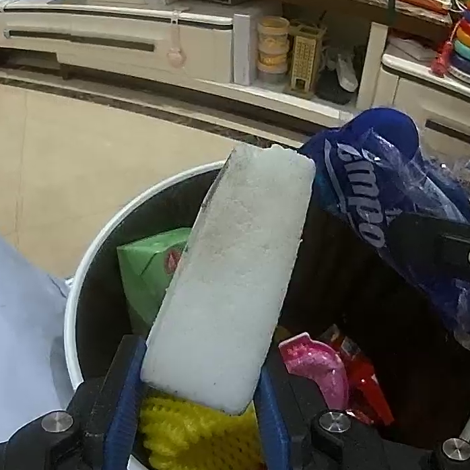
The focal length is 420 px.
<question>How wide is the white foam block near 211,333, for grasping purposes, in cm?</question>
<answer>Roughly 2.6 centimeters.</answer>
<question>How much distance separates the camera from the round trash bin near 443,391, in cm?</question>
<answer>The depth is 18.0 centimeters.</answer>
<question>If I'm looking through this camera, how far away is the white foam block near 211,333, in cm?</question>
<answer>That's 9.2 centimeters.</answer>
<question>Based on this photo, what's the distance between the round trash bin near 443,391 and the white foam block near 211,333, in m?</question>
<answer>About 0.166 meters.</answer>
